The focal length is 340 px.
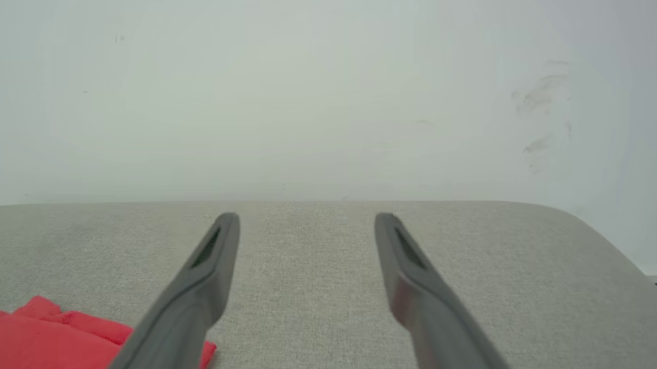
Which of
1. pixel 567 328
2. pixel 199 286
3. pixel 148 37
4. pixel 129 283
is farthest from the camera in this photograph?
pixel 148 37

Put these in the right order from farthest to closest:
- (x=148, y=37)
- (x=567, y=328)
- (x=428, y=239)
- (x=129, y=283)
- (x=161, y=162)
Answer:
(x=161, y=162) → (x=148, y=37) → (x=428, y=239) → (x=129, y=283) → (x=567, y=328)

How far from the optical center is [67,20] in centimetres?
59.6

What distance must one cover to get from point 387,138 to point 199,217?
373 millimetres

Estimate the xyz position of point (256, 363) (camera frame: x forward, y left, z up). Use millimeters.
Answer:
(262, 58, -145)

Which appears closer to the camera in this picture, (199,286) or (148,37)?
(199,286)

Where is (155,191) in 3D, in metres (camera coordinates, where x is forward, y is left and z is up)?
(0.729, 0.387, -0.014)

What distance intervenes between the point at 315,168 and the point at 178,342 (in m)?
0.629

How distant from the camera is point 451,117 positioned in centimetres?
64.0

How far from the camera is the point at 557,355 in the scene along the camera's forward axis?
27.3 centimetres

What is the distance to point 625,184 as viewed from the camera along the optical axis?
26.82 inches

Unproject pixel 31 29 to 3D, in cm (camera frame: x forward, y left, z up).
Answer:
(60.4, 56.9, 30.0)

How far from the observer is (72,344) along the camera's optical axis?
264 millimetres

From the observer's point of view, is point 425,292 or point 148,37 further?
point 148,37

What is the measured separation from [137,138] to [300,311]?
568mm

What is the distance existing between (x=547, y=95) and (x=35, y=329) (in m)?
0.787

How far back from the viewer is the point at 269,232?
43.4cm

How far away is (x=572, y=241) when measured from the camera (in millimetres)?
426

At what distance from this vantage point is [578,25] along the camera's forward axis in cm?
57.5

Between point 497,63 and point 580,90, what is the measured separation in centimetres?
15.6

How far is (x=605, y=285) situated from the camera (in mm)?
351

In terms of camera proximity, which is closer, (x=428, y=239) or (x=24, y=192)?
(x=428, y=239)

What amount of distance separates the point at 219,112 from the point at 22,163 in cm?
51.3
